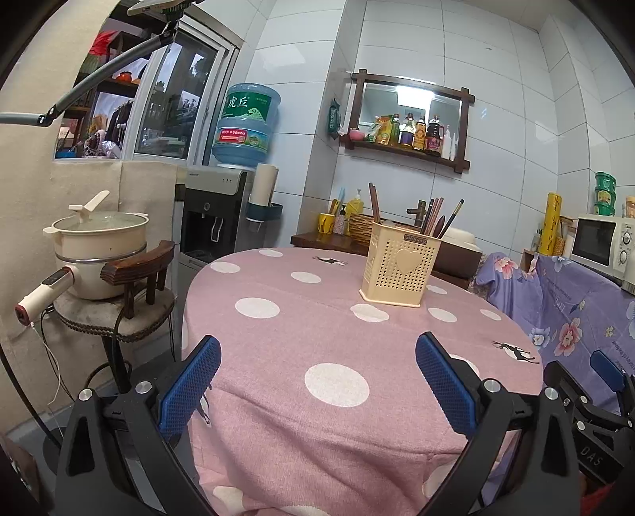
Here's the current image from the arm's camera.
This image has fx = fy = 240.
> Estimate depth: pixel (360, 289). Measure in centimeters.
Depth: 52.3cm.
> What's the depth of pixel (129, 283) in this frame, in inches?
Pixel (129, 283) sits about 15.0in away.
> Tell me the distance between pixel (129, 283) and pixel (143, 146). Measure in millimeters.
I'd say 742mm.
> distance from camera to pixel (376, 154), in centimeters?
Roughly 131.0cm.
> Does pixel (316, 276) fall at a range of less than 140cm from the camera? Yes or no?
yes
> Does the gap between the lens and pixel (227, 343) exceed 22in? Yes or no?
no
